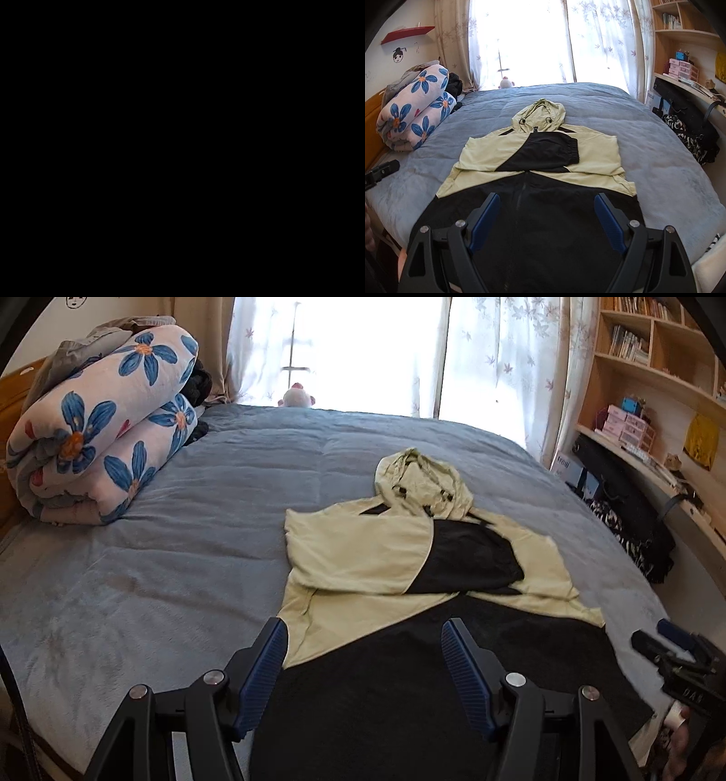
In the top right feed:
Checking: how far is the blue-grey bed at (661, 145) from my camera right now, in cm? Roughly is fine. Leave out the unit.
45

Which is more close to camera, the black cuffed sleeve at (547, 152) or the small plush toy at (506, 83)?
black cuffed sleeve

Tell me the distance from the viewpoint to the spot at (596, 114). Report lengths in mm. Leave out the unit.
696

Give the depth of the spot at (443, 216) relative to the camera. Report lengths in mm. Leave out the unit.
261

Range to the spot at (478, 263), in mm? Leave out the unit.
171

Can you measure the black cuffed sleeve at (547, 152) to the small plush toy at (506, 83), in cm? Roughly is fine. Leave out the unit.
125

